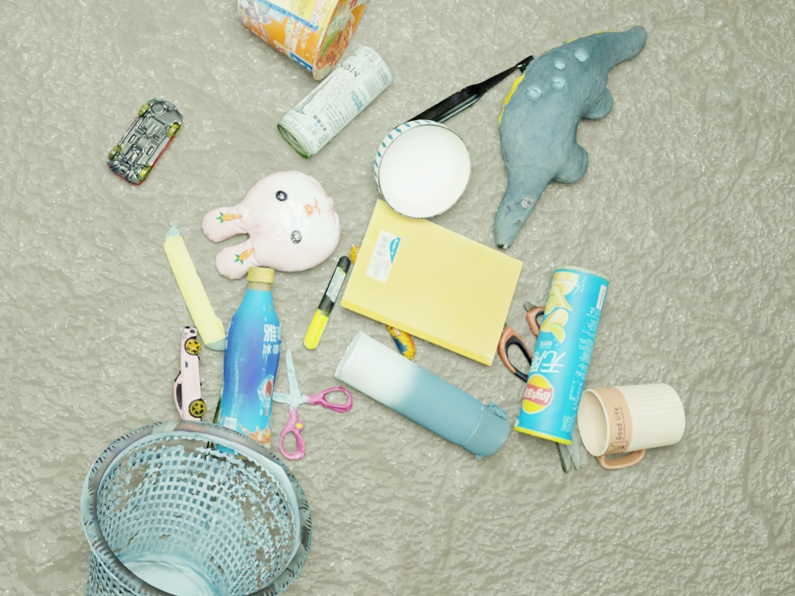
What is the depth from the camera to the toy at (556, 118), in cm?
96.1
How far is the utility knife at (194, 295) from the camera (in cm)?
90.4
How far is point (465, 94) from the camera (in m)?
0.95
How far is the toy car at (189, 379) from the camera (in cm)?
88.0
